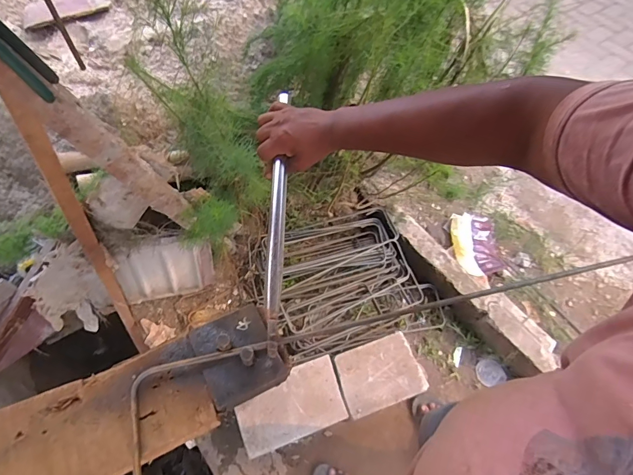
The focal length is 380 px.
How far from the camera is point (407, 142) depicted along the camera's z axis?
47.1 cm

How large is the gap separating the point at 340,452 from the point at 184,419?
967 mm

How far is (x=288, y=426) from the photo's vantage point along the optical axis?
44.75 inches

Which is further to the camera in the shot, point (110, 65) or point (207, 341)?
point (110, 65)

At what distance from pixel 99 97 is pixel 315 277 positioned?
898 mm

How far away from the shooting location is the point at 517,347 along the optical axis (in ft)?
4.21

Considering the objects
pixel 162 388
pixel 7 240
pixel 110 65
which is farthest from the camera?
pixel 110 65

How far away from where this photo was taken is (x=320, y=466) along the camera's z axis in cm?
117.6

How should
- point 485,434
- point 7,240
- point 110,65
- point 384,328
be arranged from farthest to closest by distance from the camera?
point 384,328 > point 110,65 > point 7,240 > point 485,434

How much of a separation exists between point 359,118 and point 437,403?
110.8 cm

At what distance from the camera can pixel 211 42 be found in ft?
3.71

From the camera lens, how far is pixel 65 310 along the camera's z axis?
1.12 meters

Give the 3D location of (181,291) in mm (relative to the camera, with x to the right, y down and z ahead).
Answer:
(-485, 192, 1309)

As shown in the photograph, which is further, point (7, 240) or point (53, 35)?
point (53, 35)

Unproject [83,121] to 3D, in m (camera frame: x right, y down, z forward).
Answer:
(-0.376, -0.187, 0.572)

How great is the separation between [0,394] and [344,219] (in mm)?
1397

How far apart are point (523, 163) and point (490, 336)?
3.528 ft

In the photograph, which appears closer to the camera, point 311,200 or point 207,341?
point 207,341

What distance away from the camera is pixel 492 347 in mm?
1341

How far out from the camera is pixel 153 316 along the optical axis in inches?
50.95

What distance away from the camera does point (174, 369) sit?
42.5 cm

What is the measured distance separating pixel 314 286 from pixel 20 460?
107.7cm

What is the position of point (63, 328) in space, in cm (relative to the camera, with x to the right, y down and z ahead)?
(-83.9, 30.1, 117.0)
